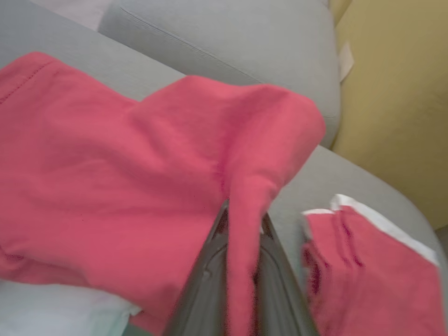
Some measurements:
For this image, determine the depth of the point at x=397, y=263.

The point at x=397, y=263 has a depth from the camera of 18.8 cm.

Need depth of the point at x=350, y=52 from the camera.

The estimated depth of the point at x=350, y=52 from the camera is 75.5 cm.

Find the distance between the point at x=64, y=226 and the camera.

The point at x=64, y=226 sits 11.8 cm from the camera.

What's the camera's distance to the point at x=438, y=296?

The z-distance from the camera to the point at x=438, y=296 is 18.4 cm.

How far is the point at x=285, y=234 from where the picture was taken?

The point at x=285, y=234 is at a depth of 19.9 cm.

Give the depth of the point at x=420, y=97 relative to the camera.

The picture puts the point at x=420, y=97 at a depth of 36.1 cm.

